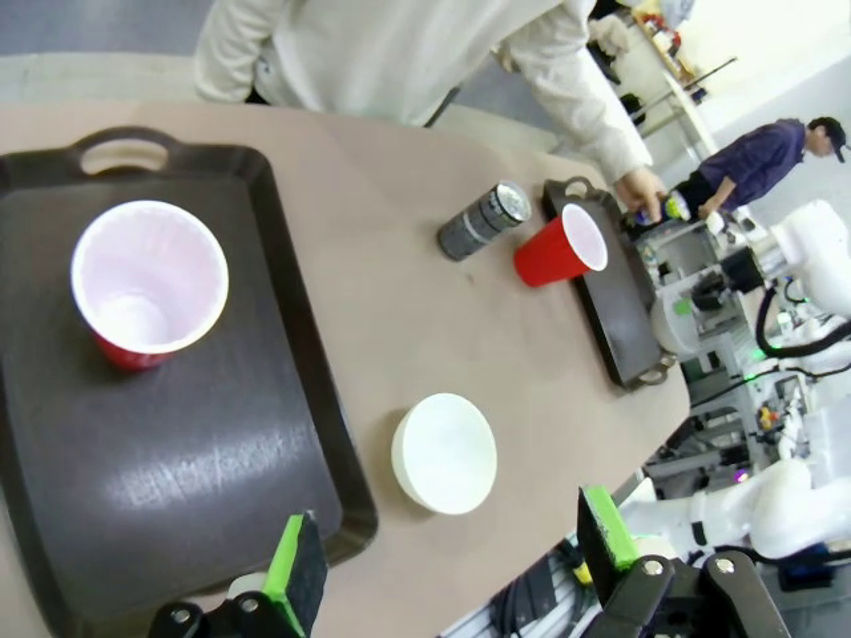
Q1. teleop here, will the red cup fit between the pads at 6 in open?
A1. Yes.

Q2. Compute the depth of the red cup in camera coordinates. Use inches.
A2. 23.3

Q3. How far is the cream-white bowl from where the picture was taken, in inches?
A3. 17.1

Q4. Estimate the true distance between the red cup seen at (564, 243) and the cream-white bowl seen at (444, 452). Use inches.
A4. 12.4

